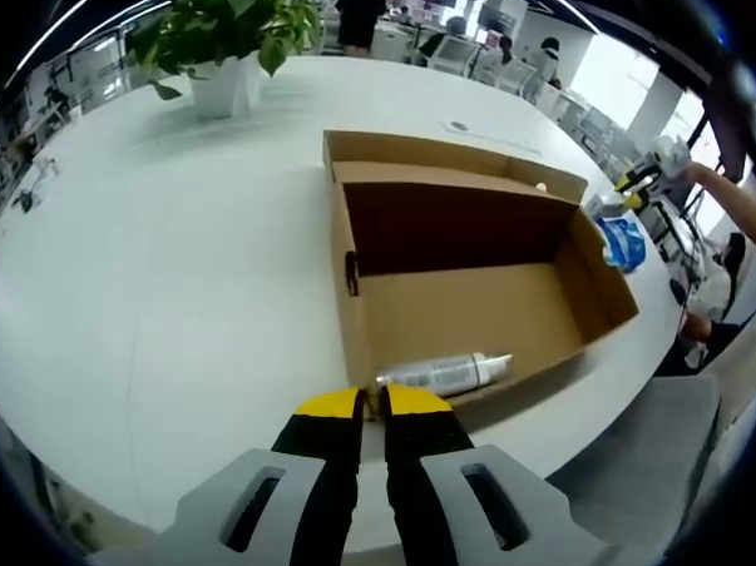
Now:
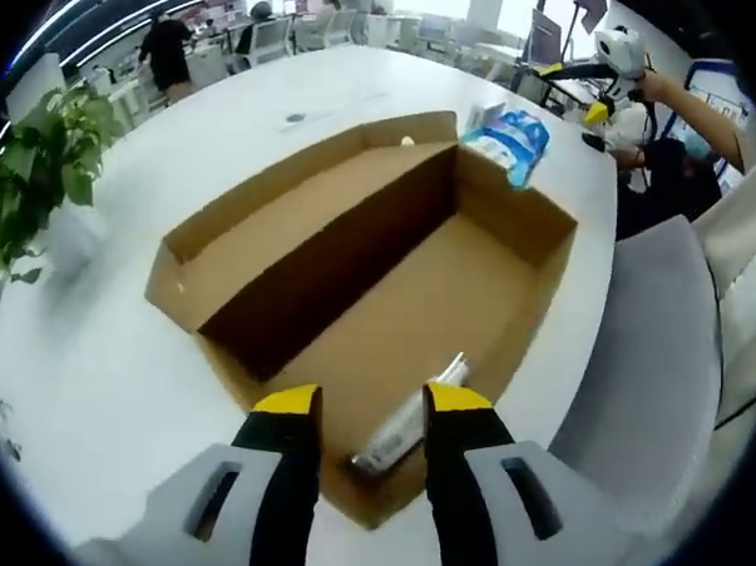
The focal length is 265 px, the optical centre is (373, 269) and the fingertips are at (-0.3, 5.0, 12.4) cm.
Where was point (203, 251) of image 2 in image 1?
[355, 161]
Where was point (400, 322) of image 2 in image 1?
[471, 304]
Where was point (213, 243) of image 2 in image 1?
[365, 162]
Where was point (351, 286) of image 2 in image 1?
[449, 256]
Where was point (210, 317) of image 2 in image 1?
[355, 182]
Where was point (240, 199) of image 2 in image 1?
[399, 146]
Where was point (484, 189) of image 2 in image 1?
[581, 249]
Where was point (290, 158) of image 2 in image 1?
[448, 144]
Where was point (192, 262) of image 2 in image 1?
[343, 162]
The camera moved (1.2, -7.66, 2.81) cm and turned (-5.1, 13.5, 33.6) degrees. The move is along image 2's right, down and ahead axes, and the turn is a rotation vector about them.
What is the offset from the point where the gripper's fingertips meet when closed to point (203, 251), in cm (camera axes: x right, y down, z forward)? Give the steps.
Match in image 1: (355, 161)
Lens distortion: noticeable, but triangulation still works here
Corrected for the turn = (355, 161) rotated by (5.1, -13.5, -33.6) degrees = (219, 175)
Disparity in y = 175 - 251 = -76 px
Pixels from centre = 175 - 269 = -94 px
Depth = (focal length * move down - pixels from centre * move ahead) / disparity = (265 * (-7.66) - (-94) * 2.81) / (-76) = (-2029.9 - (-264.14)) / (-76) = -1765.76 / (-76) = 23.2 cm
Right of the camera ≈ -17.4 cm
Down from the camera ≈ -1.9 cm
From the fingertips = (right, down, depth) - fingertips = (-17.4, -1.9, 23.2) - (-0.3, 5.0, 12.4) = (-17.1, -6.9, 10.8) cm
Between the fingers? no
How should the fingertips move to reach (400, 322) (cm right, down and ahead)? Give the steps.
Match in image 1: (471, 304)
Lens distortion: small
Corrected for the turn = (471, 304) rotated by (5.1, -13.5, -33.6) degrees = (404, 241)
Disparity in y = 241 - 322 = -81 px
Pixels from centre = 241 - 269 = -28 px
Depth = (focal length * move down - pixels from centre * move ahead) / disparity = (265 * (-7.66) - (-28) * 2.81) / (-81) = (-2029.9 - (-78.68)) / (-81) = -1951.22 / (-81) = 24.1 cm
Right of the camera = (x - centre x) * depth / focal length = (400 - 373) * 24.1 / 265 = 2.5 cm
Down from the camera = (y - centre y) * depth / focal length = (322 - 269) * 24.1 / 265 = 4.8 cm
From the fingertips = (right, down, depth) - fingertips = (2.5, 4.8, 24.1) - (-0.3, 5.0, 12.4) = (2.8, -0.2, 11.7) cm
Between the fingers? no
